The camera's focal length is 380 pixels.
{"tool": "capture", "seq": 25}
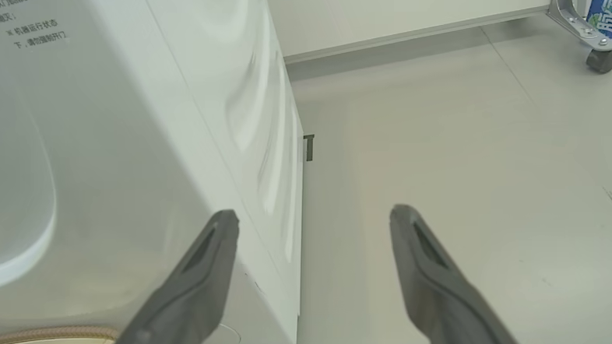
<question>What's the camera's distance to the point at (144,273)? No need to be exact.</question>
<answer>Around 35 cm</answer>
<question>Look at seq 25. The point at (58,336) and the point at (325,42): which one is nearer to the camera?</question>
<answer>The point at (58,336)</answer>
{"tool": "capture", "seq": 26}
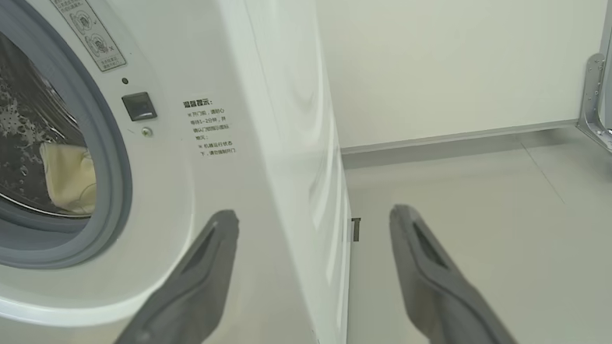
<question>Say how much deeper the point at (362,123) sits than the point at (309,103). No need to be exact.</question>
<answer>Around 43 cm</answer>
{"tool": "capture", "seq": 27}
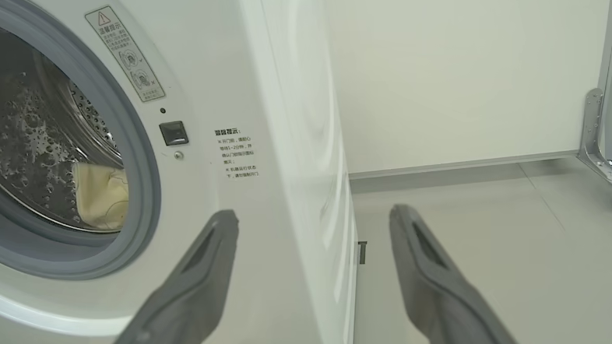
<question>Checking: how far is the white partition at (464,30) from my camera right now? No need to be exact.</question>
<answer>Around 81 cm</answer>
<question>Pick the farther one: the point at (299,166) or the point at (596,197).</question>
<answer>The point at (596,197)</answer>
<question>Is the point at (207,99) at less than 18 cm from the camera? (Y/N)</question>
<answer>N</answer>
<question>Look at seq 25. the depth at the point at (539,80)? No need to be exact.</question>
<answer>Around 75 cm</answer>
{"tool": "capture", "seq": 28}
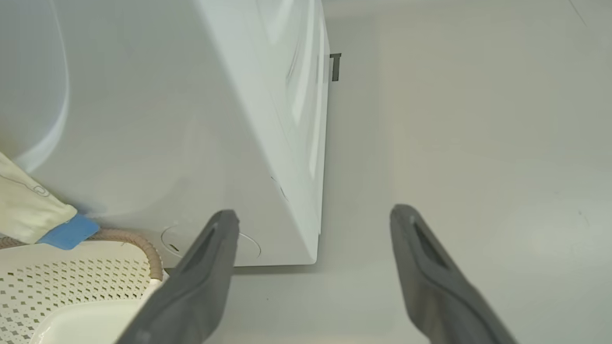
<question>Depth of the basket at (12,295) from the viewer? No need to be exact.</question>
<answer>Around 48 cm</answer>
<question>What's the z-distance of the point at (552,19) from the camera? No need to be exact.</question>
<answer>Around 66 cm</answer>
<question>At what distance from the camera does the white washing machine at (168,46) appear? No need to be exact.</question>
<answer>Around 22 cm</answer>
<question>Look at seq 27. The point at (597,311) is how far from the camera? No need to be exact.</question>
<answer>Around 63 cm</answer>
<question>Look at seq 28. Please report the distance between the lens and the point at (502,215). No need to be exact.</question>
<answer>Around 47 cm</answer>
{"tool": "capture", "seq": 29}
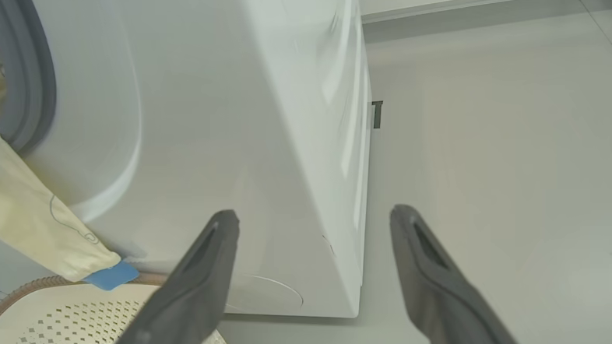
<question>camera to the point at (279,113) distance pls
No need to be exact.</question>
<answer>Around 23 cm</answer>
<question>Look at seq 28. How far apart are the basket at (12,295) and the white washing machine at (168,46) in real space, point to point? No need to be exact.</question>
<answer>Around 46 cm</answer>
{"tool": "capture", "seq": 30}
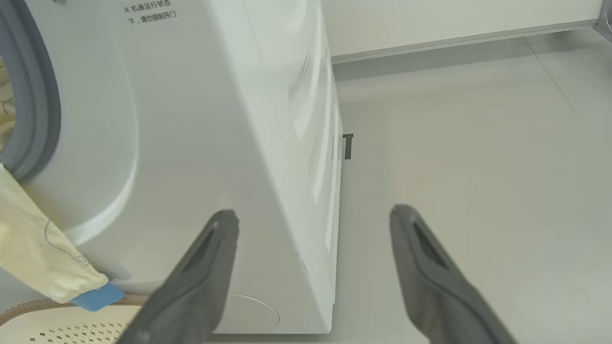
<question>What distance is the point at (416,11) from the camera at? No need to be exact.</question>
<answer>Around 78 cm</answer>
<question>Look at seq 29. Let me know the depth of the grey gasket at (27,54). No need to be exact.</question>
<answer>Around 24 cm</answer>
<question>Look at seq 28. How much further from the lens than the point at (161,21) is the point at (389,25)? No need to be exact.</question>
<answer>Around 54 cm</answer>
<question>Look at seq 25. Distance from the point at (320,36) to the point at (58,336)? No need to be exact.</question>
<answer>Around 68 cm</answer>
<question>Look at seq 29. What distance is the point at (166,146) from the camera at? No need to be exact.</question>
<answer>Around 26 cm</answer>
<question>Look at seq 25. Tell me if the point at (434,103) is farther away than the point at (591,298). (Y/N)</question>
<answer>Y</answer>
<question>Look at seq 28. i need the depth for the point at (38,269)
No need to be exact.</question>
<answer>Around 47 cm</answer>
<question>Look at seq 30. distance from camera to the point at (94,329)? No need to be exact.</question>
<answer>Around 49 cm</answer>
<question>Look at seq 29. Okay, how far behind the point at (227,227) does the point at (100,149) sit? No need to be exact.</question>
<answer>Around 21 cm</answer>
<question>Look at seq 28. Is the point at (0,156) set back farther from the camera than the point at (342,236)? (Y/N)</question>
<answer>N</answer>
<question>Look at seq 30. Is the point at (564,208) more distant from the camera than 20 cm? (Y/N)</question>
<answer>Y</answer>
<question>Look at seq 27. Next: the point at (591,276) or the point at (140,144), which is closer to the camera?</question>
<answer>The point at (140,144)</answer>
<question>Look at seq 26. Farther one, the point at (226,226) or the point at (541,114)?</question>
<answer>The point at (541,114)</answer>
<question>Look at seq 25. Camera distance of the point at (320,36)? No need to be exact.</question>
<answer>Around 81 cm</answer>
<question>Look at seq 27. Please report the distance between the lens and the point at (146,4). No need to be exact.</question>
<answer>Around 29 cm</answer>
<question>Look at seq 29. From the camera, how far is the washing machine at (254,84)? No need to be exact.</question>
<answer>Around 21 cm</answer>
